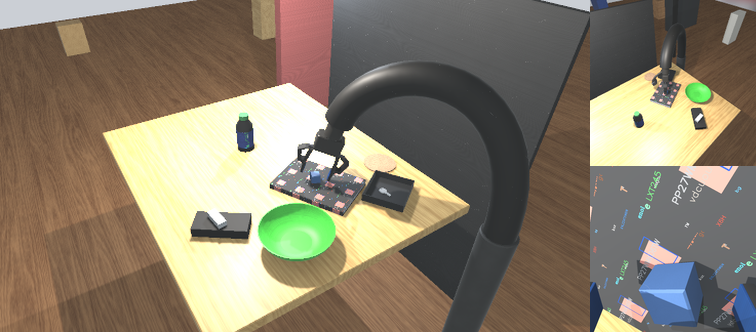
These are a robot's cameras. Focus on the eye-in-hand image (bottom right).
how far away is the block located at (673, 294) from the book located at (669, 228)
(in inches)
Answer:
1.3 in
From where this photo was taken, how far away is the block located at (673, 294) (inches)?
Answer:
3.1 in
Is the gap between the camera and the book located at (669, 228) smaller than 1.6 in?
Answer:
no
